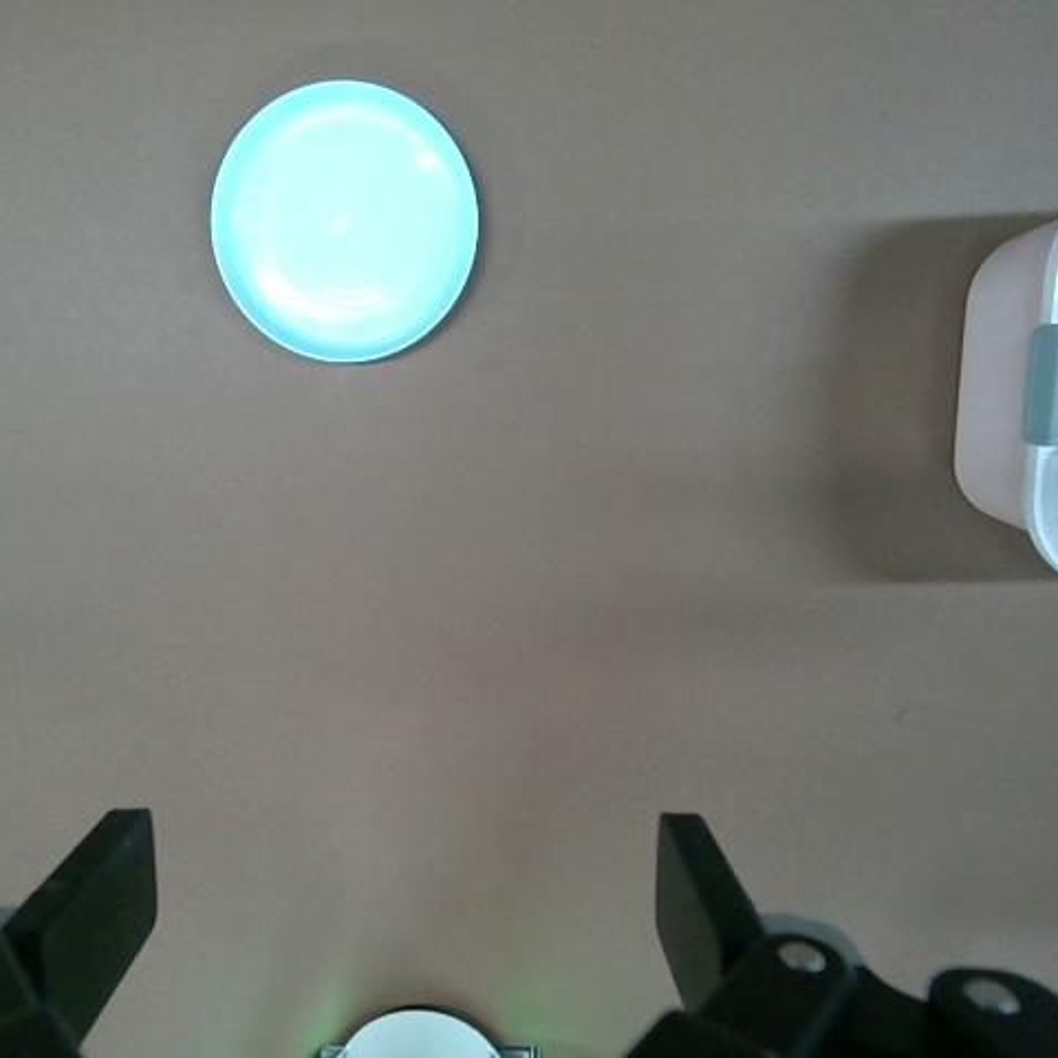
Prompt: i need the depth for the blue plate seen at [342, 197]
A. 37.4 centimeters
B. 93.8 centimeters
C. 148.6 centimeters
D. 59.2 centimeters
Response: D

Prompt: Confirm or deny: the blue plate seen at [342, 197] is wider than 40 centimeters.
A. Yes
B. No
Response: B

